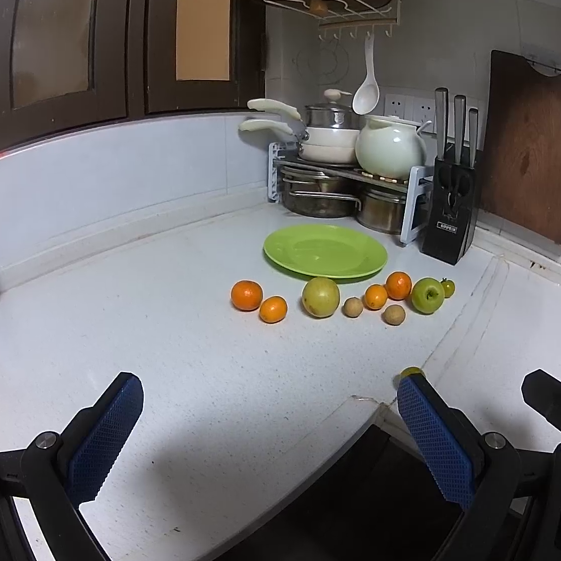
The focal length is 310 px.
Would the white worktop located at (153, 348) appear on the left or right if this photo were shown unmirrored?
Left
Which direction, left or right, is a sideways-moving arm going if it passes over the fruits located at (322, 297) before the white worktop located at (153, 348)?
Left
